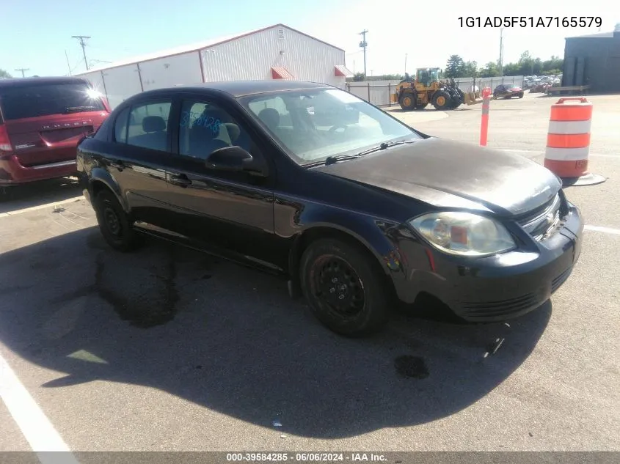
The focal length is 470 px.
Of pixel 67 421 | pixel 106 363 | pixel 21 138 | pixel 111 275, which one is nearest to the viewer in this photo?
pixel 67 421

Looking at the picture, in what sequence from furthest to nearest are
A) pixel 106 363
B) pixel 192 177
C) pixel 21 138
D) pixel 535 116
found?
pixel 535 116 > pixel 21 138 > pixel 192 177 > pixel 106 363

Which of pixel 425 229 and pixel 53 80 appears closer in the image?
pixel 425 229

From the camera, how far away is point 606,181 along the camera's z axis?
6387 mm

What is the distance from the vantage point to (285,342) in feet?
10.3

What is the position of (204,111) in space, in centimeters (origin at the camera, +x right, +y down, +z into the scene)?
(-84, -95, 372)

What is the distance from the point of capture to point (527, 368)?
2.69 metres

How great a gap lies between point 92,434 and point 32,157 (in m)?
6.15

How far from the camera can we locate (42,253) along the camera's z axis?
5.18 m

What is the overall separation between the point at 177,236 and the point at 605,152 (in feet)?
26.7

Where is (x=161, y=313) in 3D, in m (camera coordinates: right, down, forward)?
(-1.16, 0.64, 3.66)

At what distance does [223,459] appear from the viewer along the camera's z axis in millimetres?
2211

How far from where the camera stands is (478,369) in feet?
8.95

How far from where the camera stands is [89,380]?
288cm

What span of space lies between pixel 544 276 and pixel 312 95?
7.69 ft

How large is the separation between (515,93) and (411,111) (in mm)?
17197

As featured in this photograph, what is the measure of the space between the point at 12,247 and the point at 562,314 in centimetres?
571

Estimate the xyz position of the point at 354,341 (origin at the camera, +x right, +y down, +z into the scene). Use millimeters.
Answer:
(288, 721, 3068)

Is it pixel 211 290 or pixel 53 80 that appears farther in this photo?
pixel 53 80

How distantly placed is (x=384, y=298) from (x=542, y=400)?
972 millimetres

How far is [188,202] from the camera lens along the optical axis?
3.81m

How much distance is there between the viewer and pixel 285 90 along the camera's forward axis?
3898mm

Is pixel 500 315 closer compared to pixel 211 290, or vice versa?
pixel 500 315
